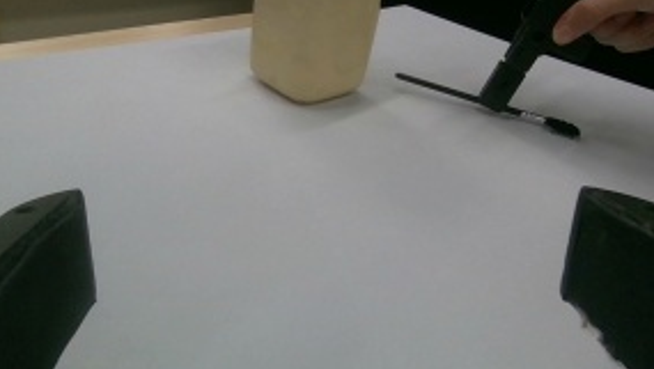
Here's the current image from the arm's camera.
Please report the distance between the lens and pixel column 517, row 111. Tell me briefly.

Along the camera's viewing axis, pixel column 517, row 111 is 44.8 centimetres out.

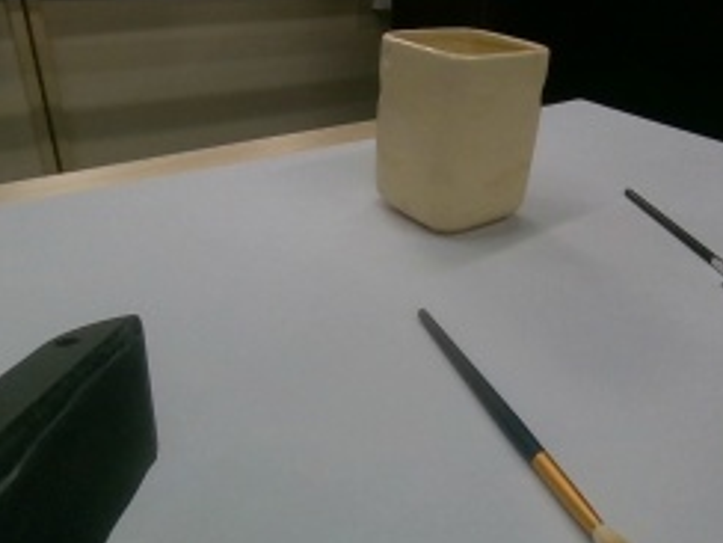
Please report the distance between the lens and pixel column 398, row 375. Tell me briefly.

Along the camera's viewing axis, pixel column 398, row 375 is 28.5 centimetres out.

